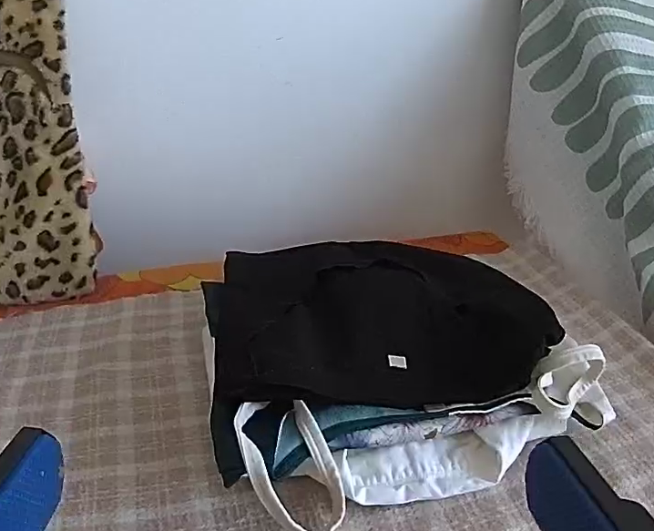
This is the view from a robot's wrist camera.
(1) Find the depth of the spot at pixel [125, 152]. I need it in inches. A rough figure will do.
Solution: About 24 inches.
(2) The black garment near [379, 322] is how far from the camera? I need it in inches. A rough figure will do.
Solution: Roughly 15 inches from the viewpoint.
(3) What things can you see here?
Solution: I can see a stack of folded fabric items with white straps, a leopard-print item, a green and white fringed cloth, and a plaid cover underneath.
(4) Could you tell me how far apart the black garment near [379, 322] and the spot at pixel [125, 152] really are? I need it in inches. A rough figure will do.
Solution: I'd say 15 inches.
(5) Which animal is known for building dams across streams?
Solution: The beaver
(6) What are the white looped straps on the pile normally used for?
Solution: They are normally used for carrying or hanging the item they are attached to.
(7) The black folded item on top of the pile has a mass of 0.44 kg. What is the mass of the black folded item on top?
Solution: 0.44 kg
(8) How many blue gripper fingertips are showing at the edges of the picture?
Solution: Two blue gripper fingertips are showing.
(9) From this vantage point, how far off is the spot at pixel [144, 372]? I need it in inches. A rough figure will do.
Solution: 17 inches.
